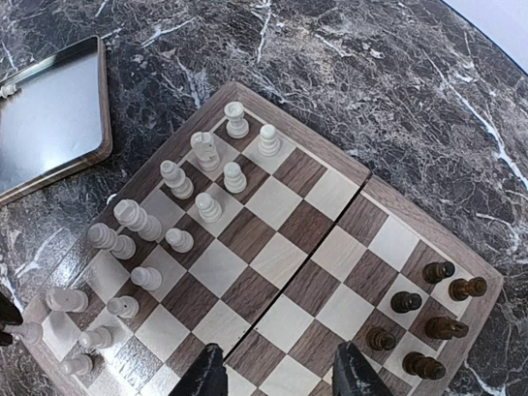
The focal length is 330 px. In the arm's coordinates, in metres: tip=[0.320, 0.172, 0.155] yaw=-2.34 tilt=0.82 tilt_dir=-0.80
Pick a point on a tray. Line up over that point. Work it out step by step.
Tray: at (46, 134)
Spot straight below the gripper: (273, 335)
Error right in the image ≈ -0.240 m
Error up in the image ≈ 0.174 m
Image right, in the arm's axes = (cos(yaw), sin(yaw)) = (cos(-2.34), sin(-2.34)) = (-0.696, -0.718)
Image up, in the arm's axes = (-sin(yaw), cos(yaw)) = (0.718, -0.696)
Move = error right × image right + error up × image up = -0.240 × (-0.696, -0.718) + 0.174 × (0.718, -0.696) = (0.292, 0.051) m
New position = tip + move = (0.320, 0.172) + (0.292, 0.051) = (0.612, 0.223) m
Distance to move = √(0.292² + 0.051²) = 0.296 m
Lined up already (within 0.02 m)? 0.296 ≥ 0.02, so no
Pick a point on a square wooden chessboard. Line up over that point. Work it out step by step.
Square wooden chessboard: at (303, 261)
Spot straight below the gripper: (273, 335)
Error right in the image ≈ 0.021 m
Error up in the image ≈ 0.051 m
Image right, in the arm's axes = (cos(yaw), sin(yaw)) = (cos(-2.34), sin(-2.34)) = (-0.696, -0.718)
Image up, in the arm's axes = (-sin(yaw), cos(yaw)) = (0.718, -0.696)
Move = error right × image right + error up × image up = 0.021 × (-0.696, -0.718) + 0.051 × (0.718, -0.696) = (0.022, -0.051) m
New position = tip + move = (0.320, 0.172) + (0.022, -0.051) = (0.342, 0.121) m
Distance to move = √(0.022² + (-0.051)²) = 0.056 m
Lined up already (within 0.02 m)? 0.056 ≥ 0.02, so no
